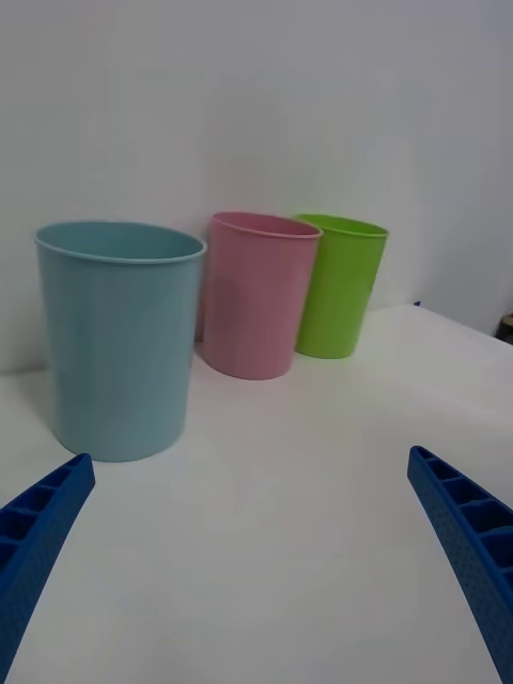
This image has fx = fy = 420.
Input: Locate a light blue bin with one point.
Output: x=118, y=337
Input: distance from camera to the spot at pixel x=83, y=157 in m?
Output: 0.504
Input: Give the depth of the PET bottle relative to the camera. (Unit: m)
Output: can't see any PET bottle
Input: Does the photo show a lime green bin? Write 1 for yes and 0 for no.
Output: 1
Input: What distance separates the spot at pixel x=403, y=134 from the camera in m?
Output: 0.794
